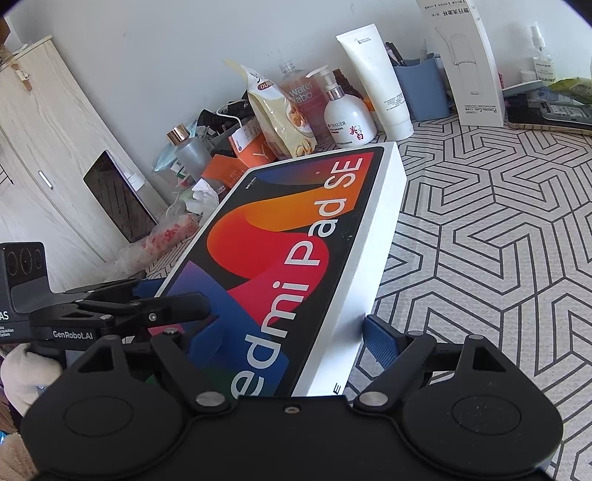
what depth is the spot at pixel x=476, y=162 at
It's about 10 inches away.
what depth is the spot at pixel x=203, y=345 at
It's about 4 inches away.
what depth is the spot at pixel x=191, y=288 at
It's about 7 inches away.
what depth is the spot at pixel x=64, y=241 at
It's about 31 inches away.
what depth is the spot at pixel x=162, y=294 at
It's about 8 inches away.
what depth is the spot at pixel x=323, y=332 at
It's about 5 inches away.
If I'm looking through this camera, how far away is the spot at pixel x=395, y=265?
Somewhere near 9 inches.
Could you work out the distance between the spot at pixel x=203, y=345 and the spot at pixel x=323, y=332?
That's roughly 2 inches.
